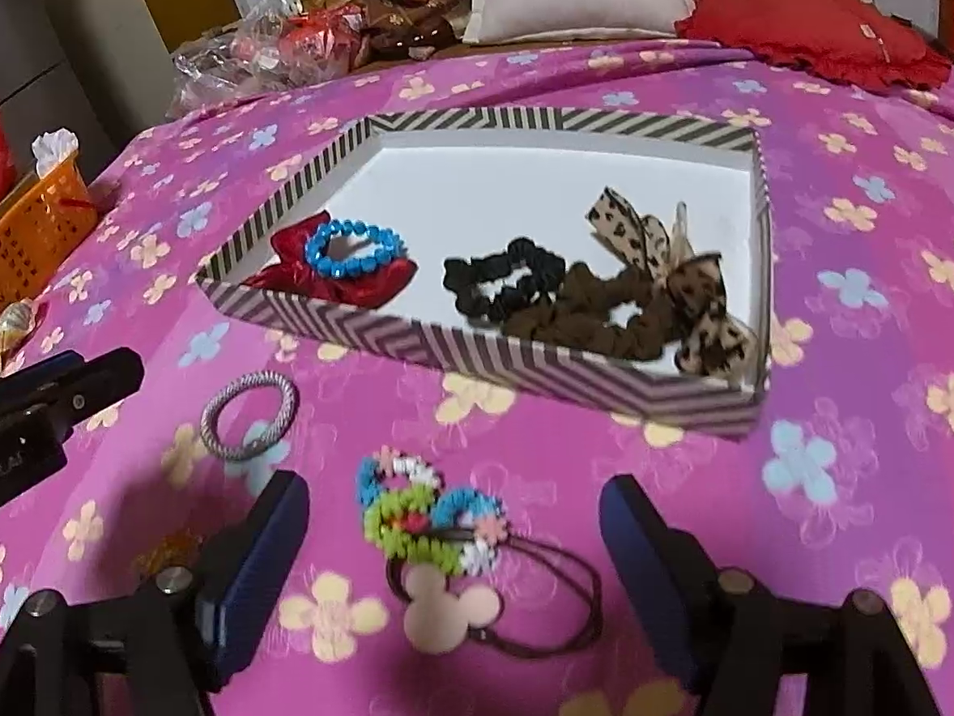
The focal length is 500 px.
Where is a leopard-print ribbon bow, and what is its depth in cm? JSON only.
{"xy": [717, 346], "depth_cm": 16.5}
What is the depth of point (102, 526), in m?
0.224
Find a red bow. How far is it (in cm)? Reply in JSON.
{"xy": [290, 276], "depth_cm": 29.4}
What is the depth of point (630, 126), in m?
0.312
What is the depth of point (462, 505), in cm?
18.4
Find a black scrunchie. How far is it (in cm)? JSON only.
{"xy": [546, 269], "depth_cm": 23.4}
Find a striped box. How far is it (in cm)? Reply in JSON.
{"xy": [586, 378], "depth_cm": 18.9}
